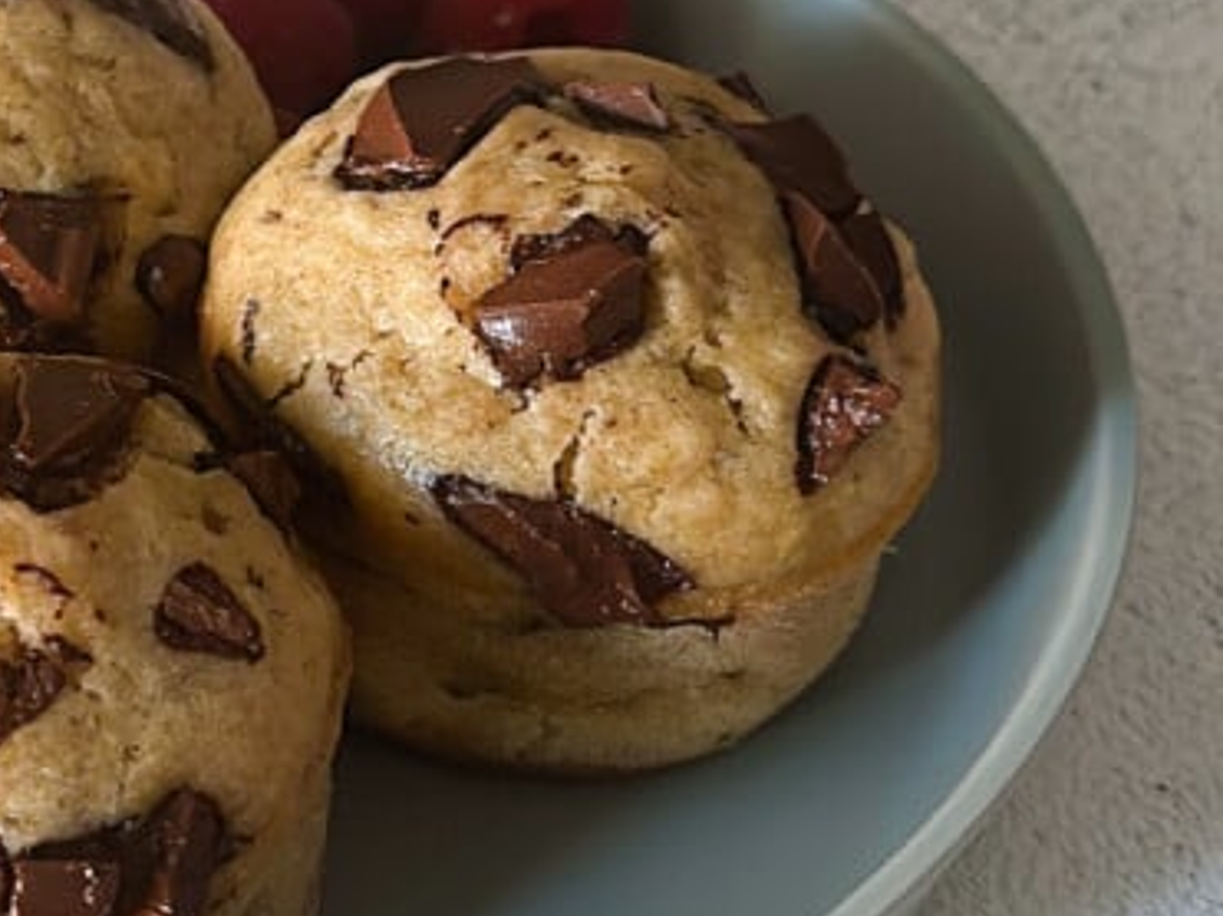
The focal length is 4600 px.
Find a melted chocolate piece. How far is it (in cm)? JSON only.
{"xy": [562, 555], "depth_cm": 37.8}
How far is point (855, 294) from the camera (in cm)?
39.0
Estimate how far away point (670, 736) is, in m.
0.392
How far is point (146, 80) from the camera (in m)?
0.412
